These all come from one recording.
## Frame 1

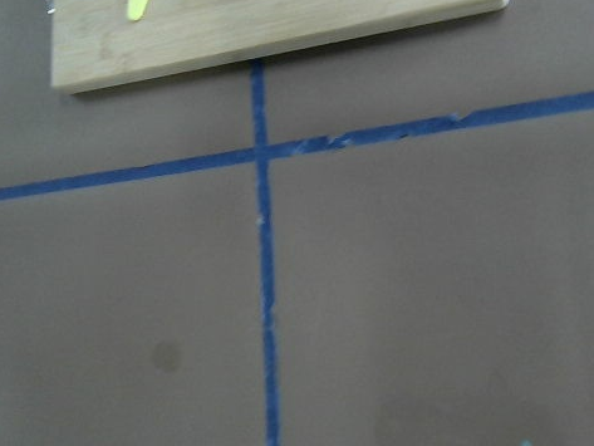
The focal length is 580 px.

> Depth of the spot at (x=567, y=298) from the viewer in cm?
32.9
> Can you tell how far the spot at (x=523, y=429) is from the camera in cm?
33.0
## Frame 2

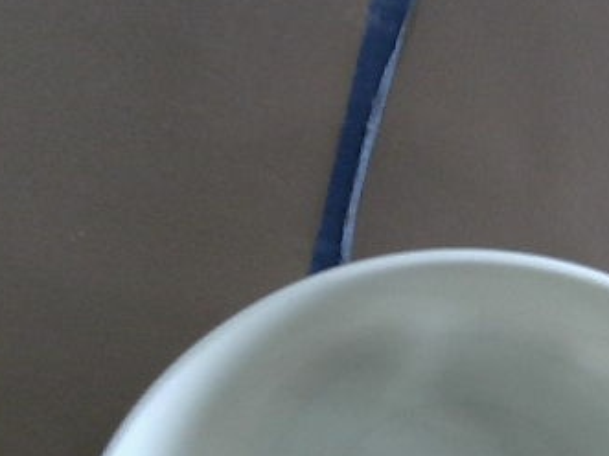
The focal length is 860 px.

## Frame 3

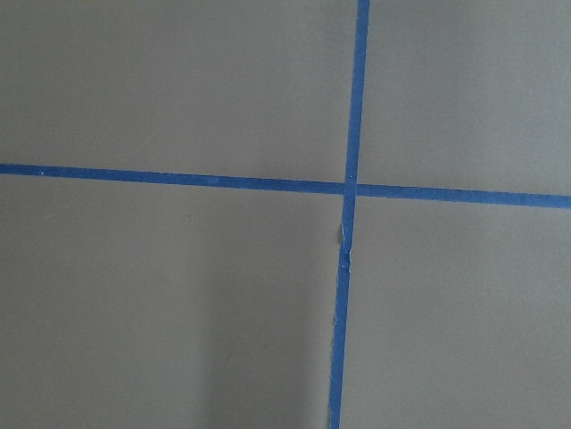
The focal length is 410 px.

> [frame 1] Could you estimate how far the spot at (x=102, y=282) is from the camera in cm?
42.3
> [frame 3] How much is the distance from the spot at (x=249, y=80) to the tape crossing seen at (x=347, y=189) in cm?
13.2
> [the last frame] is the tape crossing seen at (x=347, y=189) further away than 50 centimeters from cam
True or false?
false
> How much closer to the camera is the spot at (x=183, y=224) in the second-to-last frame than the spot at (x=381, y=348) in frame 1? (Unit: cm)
17.4
